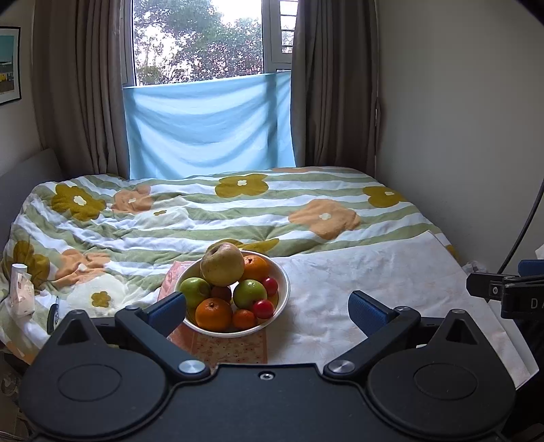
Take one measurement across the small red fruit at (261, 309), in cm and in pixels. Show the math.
Actual span ≈ 3.1 cm
Endpoints: (254, 314), (272, 304)
Apparent span = √((272 - 254)² + (314 - 304)²) = 21 px
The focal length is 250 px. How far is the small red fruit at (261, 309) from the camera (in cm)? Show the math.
Distance from the camera = focal length × actual span / apparent span = 250 × 3.1 / 21 = 36.9 cm
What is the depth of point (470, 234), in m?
0.84
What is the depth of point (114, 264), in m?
0.82
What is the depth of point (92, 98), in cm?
108.3
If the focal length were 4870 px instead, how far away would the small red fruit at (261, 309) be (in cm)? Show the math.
Distance from the camera = focal length × actual span / apparent span = 4870 × 3.1 / 21 = 718.9 cm
